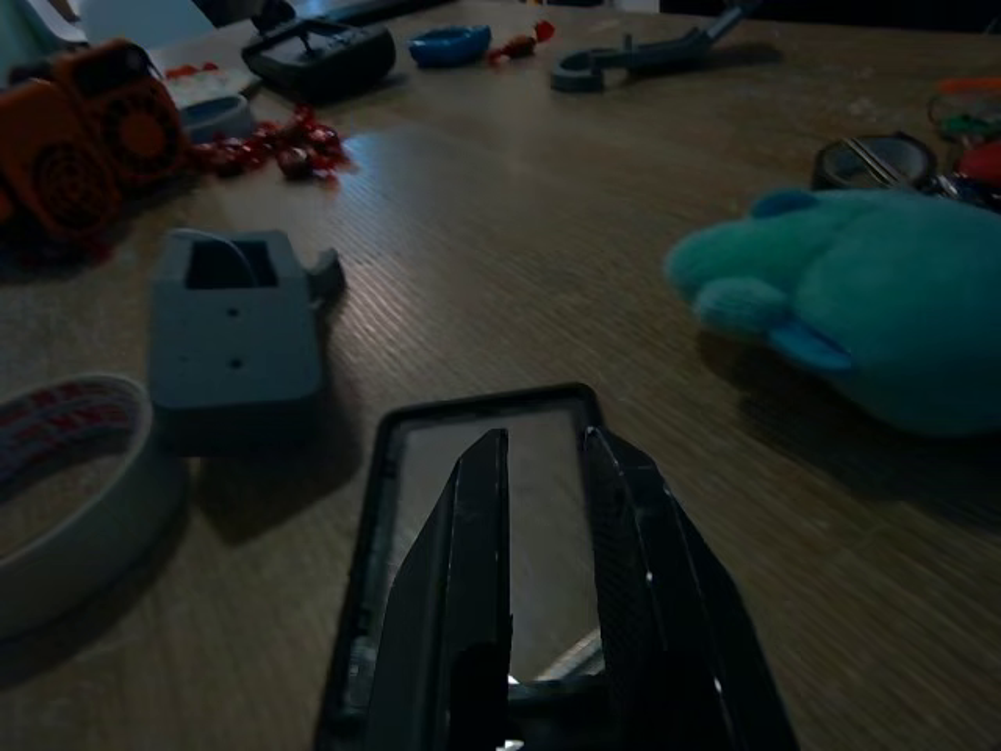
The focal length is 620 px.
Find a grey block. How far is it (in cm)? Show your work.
Location: (235, 329)
Edges: (147, 341), (321, 345)
Size in the image = √((321 − 147)² + (345 − 341)²) = 174 px
Physical size ≈ 4.8 cm
Distance = focal length × physical size ÷ size in the image = 620 × 4.8 ÷ 174 = 17.1 cm
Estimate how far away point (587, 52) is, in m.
0.441
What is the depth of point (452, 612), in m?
0.070
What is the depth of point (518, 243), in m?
0.271
